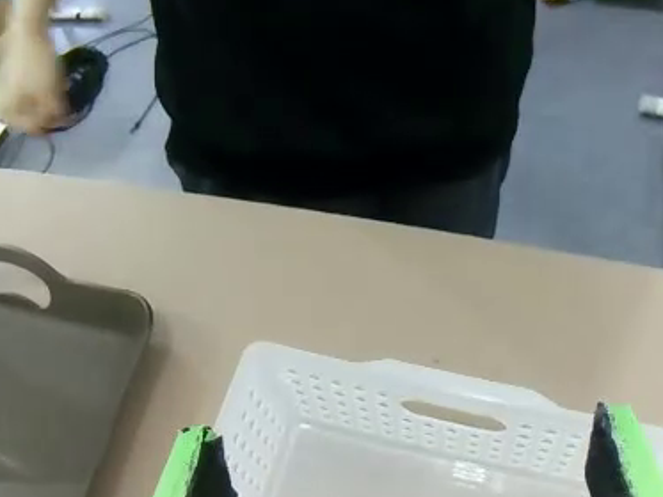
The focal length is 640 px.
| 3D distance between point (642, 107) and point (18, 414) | 1.77 m |
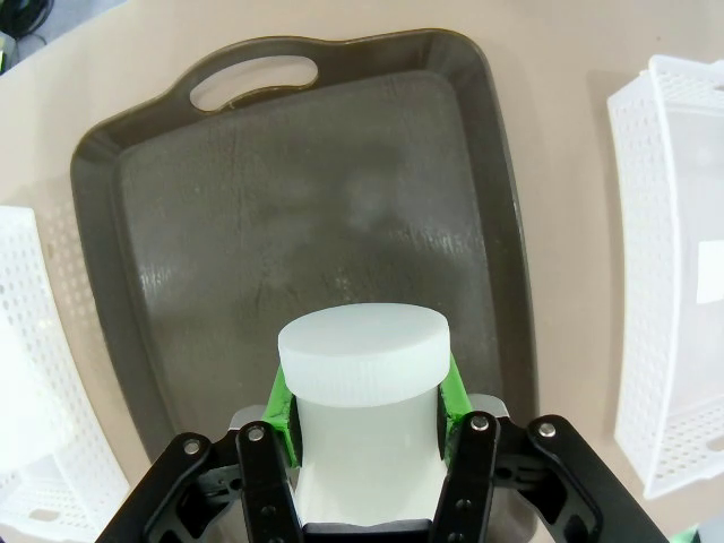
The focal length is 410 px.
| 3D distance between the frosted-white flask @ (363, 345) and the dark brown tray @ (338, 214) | 0.14 m |
